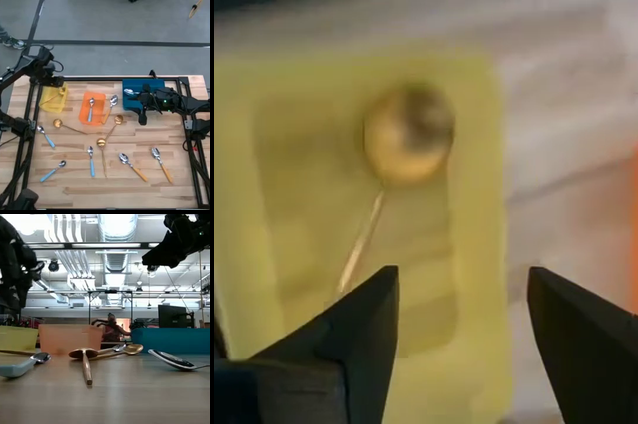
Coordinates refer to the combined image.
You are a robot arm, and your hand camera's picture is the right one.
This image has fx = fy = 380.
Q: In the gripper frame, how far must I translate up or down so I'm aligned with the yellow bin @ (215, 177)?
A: up: 0.005 meters
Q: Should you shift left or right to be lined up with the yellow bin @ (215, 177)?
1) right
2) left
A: 2)
